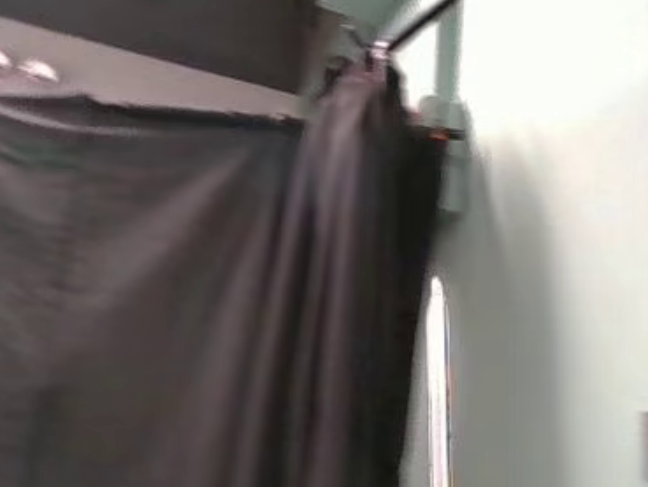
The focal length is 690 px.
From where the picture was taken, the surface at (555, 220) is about 111.1 cm away.
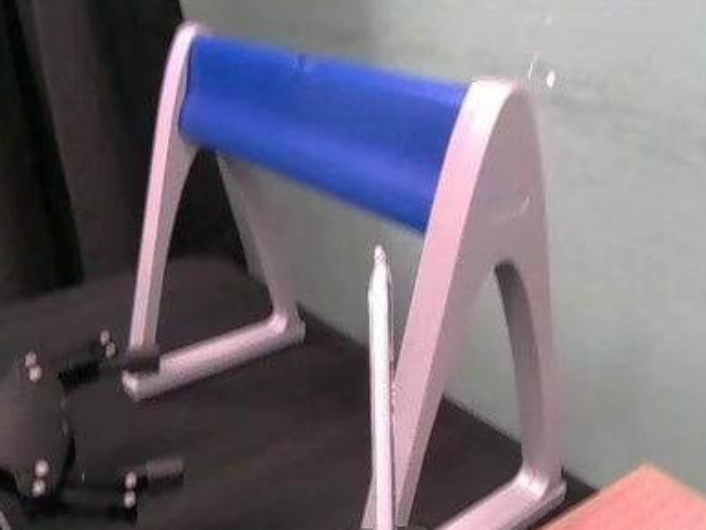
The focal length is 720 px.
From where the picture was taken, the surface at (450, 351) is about 33.4 cm away.
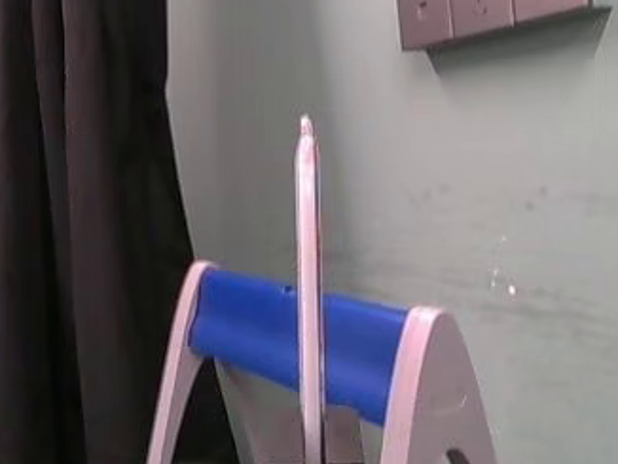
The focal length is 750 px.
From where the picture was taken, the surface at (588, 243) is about 77.1 cm away.
